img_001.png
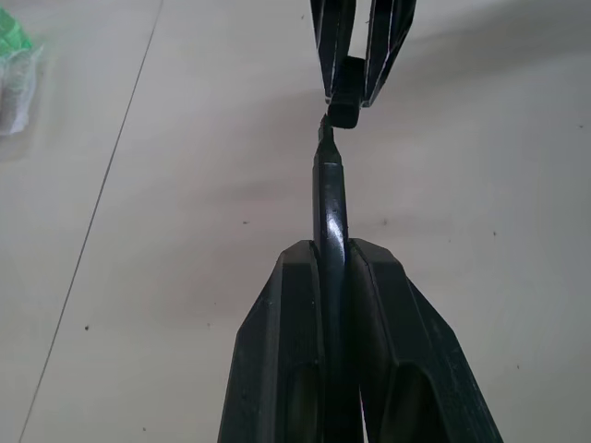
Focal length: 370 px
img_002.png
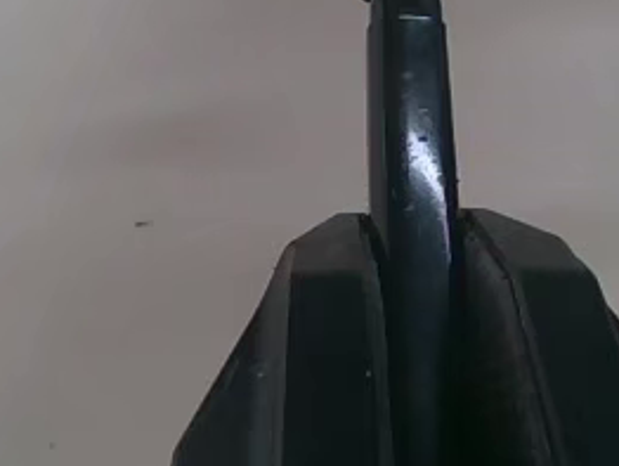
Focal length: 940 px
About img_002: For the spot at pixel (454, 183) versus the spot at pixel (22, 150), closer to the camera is the spot at pixel (454, 183).
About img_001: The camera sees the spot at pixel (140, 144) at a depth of 28.9 cm.
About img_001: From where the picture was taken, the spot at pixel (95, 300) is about 21.7 cm away.
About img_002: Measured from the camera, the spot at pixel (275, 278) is 8.3 cm away.
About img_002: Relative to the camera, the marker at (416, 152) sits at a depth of 9.6 cm.
